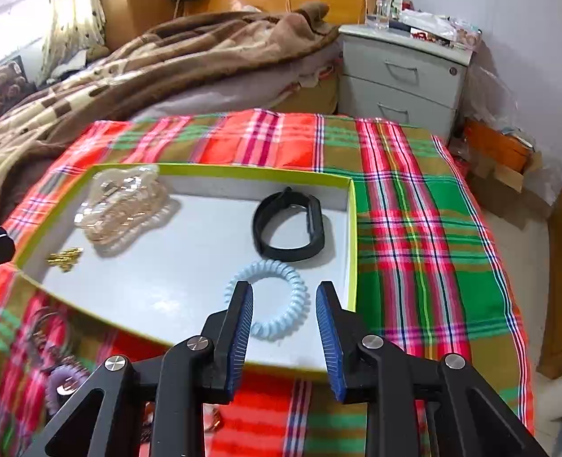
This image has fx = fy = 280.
**Determine the distance from the plaid cloth near [419, 234] to the grey nightstand near [406, 77].**
66.7 cm

**Determine the distance from the black wristband near [290, 225] to the spot at pixel [196, 277].**
8.4 cm

**Determine the distance from the spot at pixel [245, 70] to the spot at pixel [121, 154].**
38.6 cm

**Determine the distance from the spot at pixel [329, 99] to the spot at pixel [271, 136].**
63.0 cm

**Determine the distance from the spot at pixel [509, 147] to the spot at pixel [125, 63].**
148.0 cm

**Checking: how far is the black wristband near [290, 225] from my camera right now?**
22.3 cm

**Which is nearer to us in this shot, the plaid cloth near [419, 234] or the grey nightstand near [406, 77]?**
The plaid cloth

